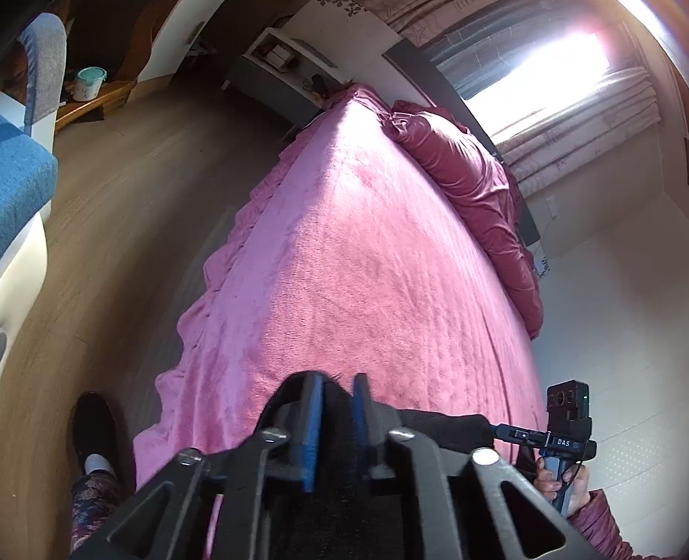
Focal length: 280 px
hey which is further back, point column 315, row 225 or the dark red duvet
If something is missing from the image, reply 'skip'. Looks like the dark red duvet.
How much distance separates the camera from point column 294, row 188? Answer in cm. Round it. Looks like 44 cm.
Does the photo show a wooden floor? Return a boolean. True
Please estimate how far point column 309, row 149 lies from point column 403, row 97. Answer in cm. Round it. About 120 cm apart.
